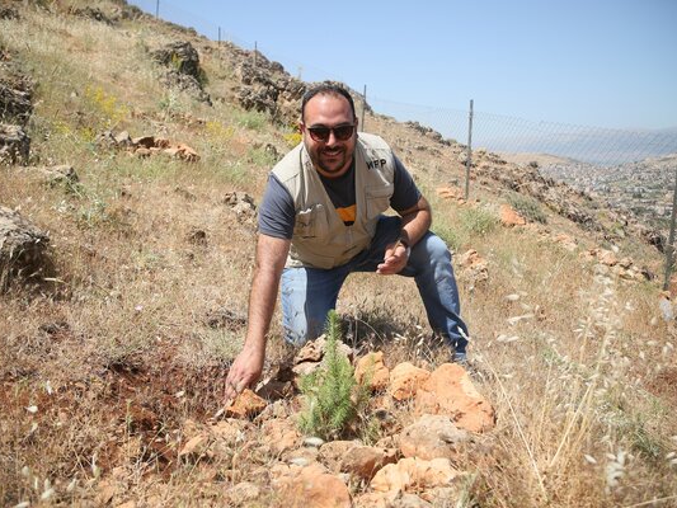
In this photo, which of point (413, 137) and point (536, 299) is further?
point (413, 137)

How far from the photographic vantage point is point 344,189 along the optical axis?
300 cm

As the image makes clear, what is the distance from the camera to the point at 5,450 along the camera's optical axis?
5.06ft

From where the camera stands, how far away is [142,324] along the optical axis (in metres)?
2.58

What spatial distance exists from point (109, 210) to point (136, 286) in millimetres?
1347

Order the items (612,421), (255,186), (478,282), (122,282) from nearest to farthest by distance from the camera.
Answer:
(612,421) → (122,282) → (478,282) → (255,186)

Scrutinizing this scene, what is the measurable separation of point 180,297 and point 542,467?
92.3 inches

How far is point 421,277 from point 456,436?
154cm

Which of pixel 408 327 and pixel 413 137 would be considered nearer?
pixel 408 327

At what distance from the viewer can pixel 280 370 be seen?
245 centimetres

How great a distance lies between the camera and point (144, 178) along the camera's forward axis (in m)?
5.32

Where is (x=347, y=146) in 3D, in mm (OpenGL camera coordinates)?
(52, 639, -2773)

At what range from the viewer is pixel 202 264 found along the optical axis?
12.5ft

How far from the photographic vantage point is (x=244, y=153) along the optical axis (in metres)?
7.81

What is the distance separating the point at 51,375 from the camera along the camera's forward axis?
203 cm

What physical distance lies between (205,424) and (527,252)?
18.9 ft

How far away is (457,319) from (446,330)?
109 millimetres

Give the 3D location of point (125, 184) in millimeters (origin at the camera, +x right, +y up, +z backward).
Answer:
(-2297, 745, -4965)

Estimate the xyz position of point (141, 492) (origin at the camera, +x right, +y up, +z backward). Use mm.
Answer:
(-666, -806, -1562)

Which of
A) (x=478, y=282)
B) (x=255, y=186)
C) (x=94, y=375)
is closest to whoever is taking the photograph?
(x=94, y=375)

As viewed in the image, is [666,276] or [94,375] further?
[666,276]

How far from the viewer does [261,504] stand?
1.49 metres

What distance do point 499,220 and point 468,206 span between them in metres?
0.71
